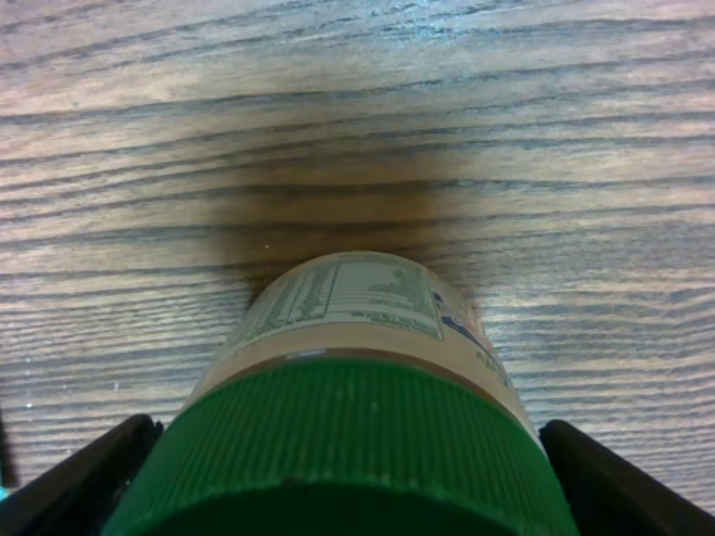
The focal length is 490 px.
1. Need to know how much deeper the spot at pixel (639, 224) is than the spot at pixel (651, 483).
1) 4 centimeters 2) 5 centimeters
2
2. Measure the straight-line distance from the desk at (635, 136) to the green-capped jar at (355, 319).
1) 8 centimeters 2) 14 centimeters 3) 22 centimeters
1
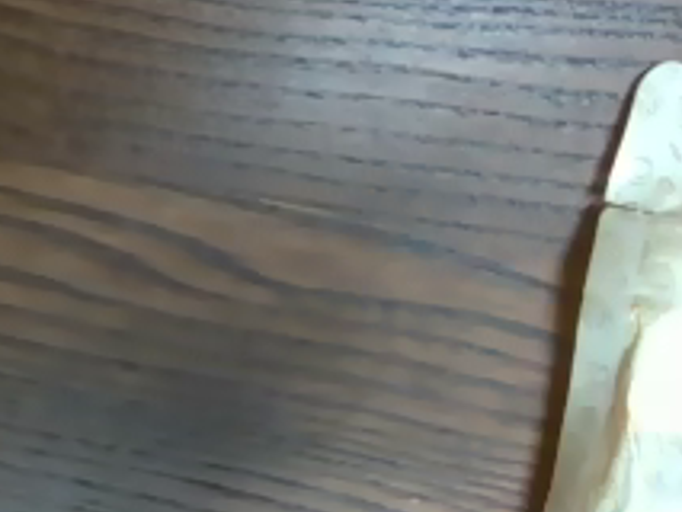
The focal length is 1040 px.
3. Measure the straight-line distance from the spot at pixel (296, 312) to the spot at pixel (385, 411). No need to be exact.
3 centimeters.
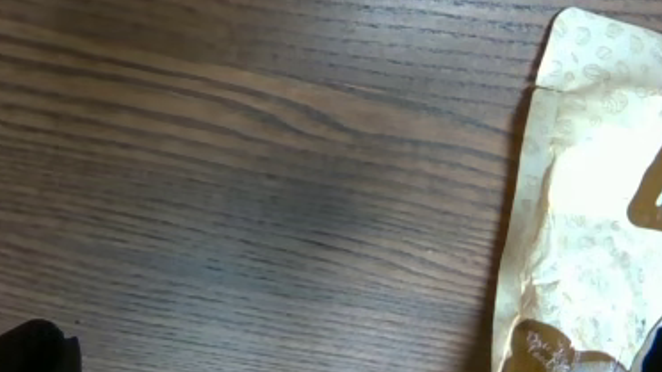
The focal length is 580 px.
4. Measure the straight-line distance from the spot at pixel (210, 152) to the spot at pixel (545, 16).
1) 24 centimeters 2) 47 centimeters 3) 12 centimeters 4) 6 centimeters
3
